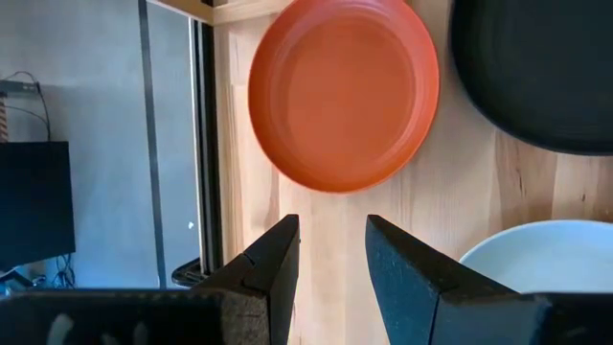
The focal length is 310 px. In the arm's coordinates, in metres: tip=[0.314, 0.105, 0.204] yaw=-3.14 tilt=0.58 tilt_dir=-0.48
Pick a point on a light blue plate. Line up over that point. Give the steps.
Light blue plate: at (550, 257)
Spot straight below the gripper: (434, 177)
Gap right in the picture ~ 0.093 m
Gap up in the picture ~ -0.062 m
Picture right, in the arm's axes = (cos(yaw), sin(yaw)) = (cos(-3.14), sin(-3.14)) = (-1.000, -0.002)
Picture up, in the arm's axes = (-sin(yaw), cos(yaw)) = (0.002, -1.000)
Move = gap right * picture right + gap up * picture up = 0.093 * (-1.000, -0.002) + (-0.062) * (0.002, -1.000) = (-0.093, 0.062) m
New position = tip + move = (0.314, 0.105) + (-0.093, 0.062) = (0.221, 0.167) m
Distance to move = sqrt((-0.093)**2 + 0.062**2) = 0.112 m
Already lined up (within 0.02 m)? 0.112 >= 0.02, so no
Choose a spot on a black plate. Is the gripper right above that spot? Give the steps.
Black plate: at (533, 44)
Spot straight below the gripper: (434, 177)
Gap right in the picture ~ 0.071 m
Gap up in the picture ~ 0.109 m
Picture right, in the arm's axes = (cos(yaw), sin(yaw)) = (cos(-3.14), sin(-3.14)) = (-1.000, -0.002)
Picture up, in the arm's axes = (-sin(yaw), cos(yaw)) = (0.002, -1.000)
Move = gap right * picture right + gap up * picture up = 0.071 * (-1.000, -0.002) + 0.109 * (0.002, -1.000) = (-0.071, -0.109) m
New position = tip + move = (0.314, 0.105) + (-0.071, -0.109) = (0.243, -0.004) m
Distance to move = sqrt((-0.071)**2 + (-0.109)**2) = 0.130 m
Lined up (within 0.02 m)? 0.130 >= 0.02, so no
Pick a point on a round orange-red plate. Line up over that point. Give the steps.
Round orange-red plate: at (343, 80)
Spot straight below the gripper: (434, 177)
Gap right in the picture ~ -0.088 m
Gap up in the picture ~ 0.097 m
Picture right, in the arm's axes = (cos(yaw), sin(yaw)) = (cos(-3.14), sin(-3.14)) = (-1.000, -0.002)
Picture up, in the arm's axes = (-sin(yaw), cos(yaw)) = (0.002, -1.000)
Move = gap right * picture right + gap up * picture up = -0.088 * (-1.000, -0.002) + 0.097 * (0.002, -1.000) = (0.088, -0.097) m
New position = tip + move = (0.314, 0.105) + (0.088, -0.097) = (0.402, 0.008) m
Distance to move = sqrt(0.088**2 + (-0.097)**2) = 0.131 m
Already lined up (within 0.02 m)? 0.131 >= 0.02, so no
